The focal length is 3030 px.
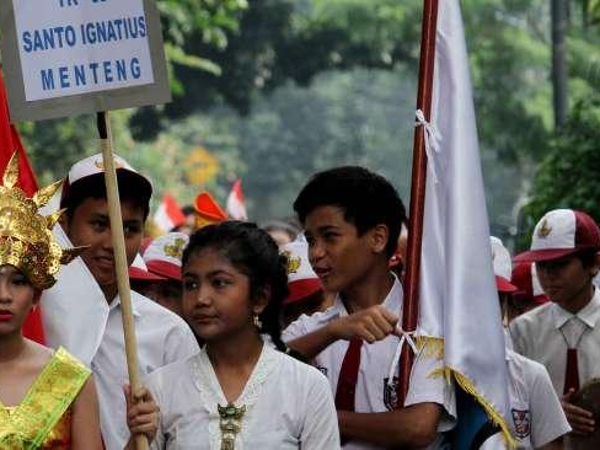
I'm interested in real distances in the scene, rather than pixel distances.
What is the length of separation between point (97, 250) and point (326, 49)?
50.8m

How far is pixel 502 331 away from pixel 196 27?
20.8m

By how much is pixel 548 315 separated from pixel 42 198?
15.8ft

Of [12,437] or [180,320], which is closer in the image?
[12,437]

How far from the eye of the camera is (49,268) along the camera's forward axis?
31.4 feet

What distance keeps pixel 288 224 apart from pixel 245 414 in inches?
461

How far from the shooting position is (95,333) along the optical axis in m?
10.8

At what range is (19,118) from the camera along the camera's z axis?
10.1 meters

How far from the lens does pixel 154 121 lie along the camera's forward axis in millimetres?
60244

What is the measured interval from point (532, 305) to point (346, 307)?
17.6 feet

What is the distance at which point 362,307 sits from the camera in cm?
1074

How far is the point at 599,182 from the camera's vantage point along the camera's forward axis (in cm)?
2950

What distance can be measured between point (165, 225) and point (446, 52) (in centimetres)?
1666

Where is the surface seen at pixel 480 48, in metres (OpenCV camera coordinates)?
(3.55, -3.48, 59.70)

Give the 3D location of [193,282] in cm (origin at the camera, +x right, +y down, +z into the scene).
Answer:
(-35, 19, 985)

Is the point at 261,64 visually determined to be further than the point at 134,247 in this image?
Yes

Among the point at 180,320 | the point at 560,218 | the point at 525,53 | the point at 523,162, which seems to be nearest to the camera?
the point at 180,320

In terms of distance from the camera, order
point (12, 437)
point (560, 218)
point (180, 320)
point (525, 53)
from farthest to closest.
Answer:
point (525, 53) → point (560, 218) → point (180, 320) → point (12, 437)

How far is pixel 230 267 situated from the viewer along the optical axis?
32.2 feet

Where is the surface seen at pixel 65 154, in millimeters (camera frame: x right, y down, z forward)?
(-4288, -1294, 55408)

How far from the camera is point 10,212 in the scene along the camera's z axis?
9609 mm

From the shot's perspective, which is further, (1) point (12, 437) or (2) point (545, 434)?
(2) point (545, 434)

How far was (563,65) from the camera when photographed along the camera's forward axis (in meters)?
38.1
